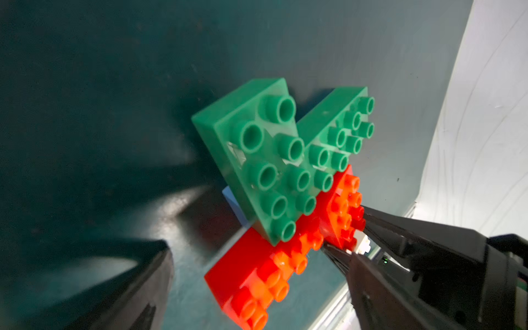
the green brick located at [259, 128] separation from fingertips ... 6.8 cm
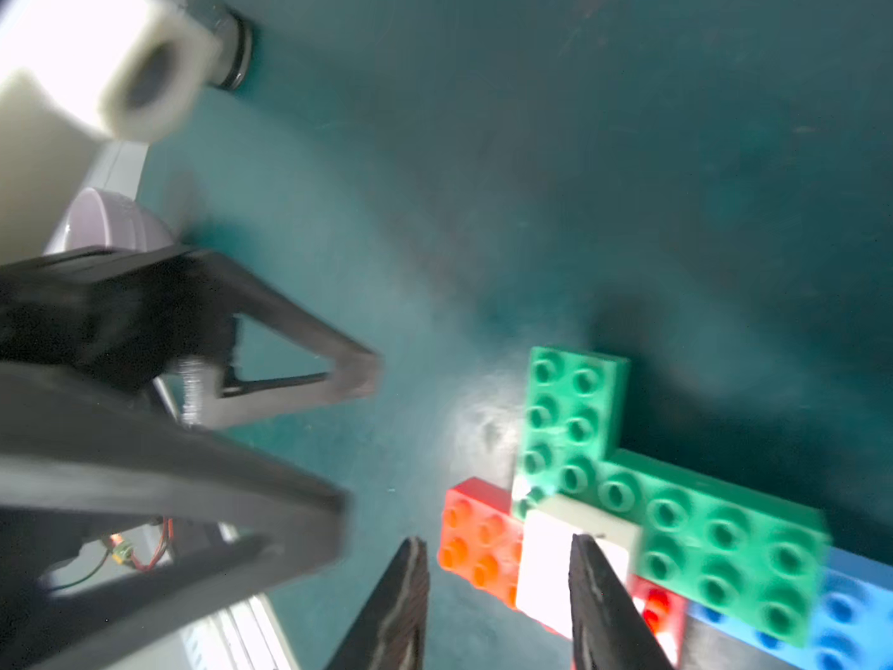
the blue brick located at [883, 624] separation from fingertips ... 12.0 cm
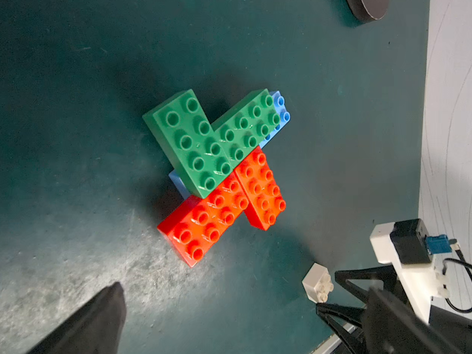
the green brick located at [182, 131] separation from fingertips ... 10.1 cm
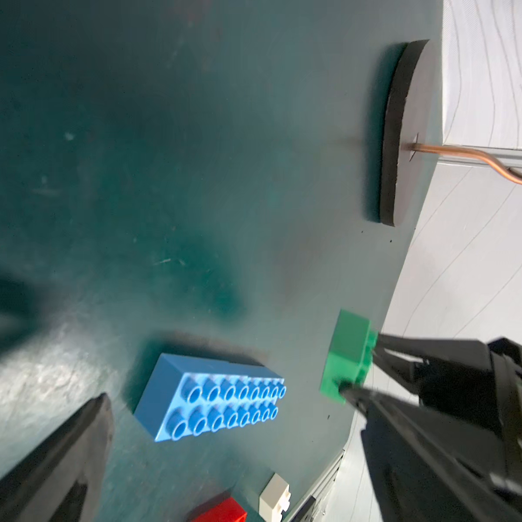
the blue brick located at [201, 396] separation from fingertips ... 5.7 cm
